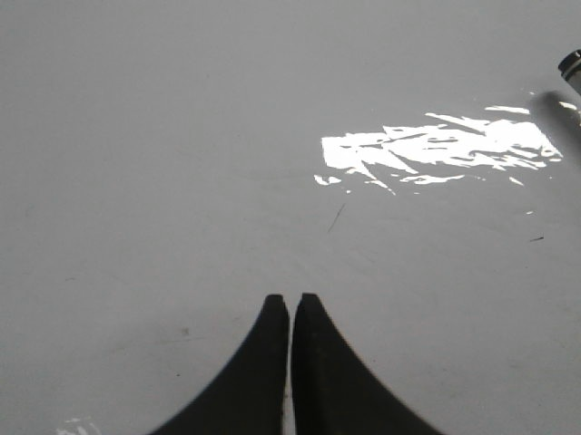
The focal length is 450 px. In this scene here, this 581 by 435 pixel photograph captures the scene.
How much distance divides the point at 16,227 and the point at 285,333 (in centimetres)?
17.6

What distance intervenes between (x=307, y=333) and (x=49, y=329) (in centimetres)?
15.1

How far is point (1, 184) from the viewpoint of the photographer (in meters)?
0.221

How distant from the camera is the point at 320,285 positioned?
19.9 cm

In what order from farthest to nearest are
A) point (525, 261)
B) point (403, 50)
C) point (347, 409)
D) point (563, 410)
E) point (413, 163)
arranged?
point (403, 50), point (413, 163), point (525, 261), point (563, 410), point (347, 409)

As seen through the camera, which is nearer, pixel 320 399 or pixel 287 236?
pixel 320 399

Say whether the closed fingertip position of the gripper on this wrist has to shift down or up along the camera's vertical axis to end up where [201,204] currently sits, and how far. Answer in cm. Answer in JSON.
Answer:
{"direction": "up", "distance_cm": 3.1}

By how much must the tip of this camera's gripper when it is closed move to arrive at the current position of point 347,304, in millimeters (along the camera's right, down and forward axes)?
(25, 13, 78)

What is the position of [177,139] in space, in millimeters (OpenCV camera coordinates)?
(-59, -31, 231)

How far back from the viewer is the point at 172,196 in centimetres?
21.8

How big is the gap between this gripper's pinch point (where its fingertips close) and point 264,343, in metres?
0.031

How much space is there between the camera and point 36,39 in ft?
0.837

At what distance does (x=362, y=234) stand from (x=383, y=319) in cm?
4.0

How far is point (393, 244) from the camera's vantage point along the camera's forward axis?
206 millimetres

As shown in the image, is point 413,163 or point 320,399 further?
point 413,163

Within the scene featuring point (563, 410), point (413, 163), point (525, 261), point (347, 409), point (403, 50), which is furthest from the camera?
point (403, 50)

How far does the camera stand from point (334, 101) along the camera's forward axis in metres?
0.240

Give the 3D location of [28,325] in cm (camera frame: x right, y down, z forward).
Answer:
(-11.3, 5.5, 19.5)

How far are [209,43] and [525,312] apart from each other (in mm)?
209

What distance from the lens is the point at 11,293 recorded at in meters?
0.200

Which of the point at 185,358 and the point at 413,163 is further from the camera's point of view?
the point at 413,163

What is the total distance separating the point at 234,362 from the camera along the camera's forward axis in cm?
8.1

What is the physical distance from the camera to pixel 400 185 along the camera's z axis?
0.219 m

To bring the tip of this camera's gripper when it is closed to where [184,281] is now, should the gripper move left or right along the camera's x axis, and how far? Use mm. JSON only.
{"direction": "left", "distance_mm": 47}

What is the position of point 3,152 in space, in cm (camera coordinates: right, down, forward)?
(-14.5, -2.3, 22.7)

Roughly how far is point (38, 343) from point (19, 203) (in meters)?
0.068

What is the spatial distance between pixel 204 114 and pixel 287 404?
0.557ft
